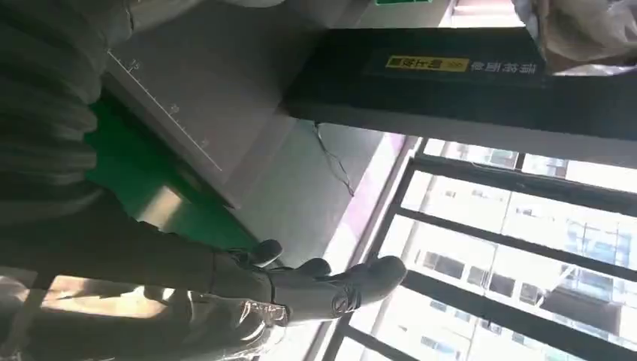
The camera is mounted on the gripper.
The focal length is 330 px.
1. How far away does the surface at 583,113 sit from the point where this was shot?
27.9 cm
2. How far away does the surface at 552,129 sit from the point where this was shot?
28.0 cm
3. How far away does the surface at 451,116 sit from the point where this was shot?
32.3 cm
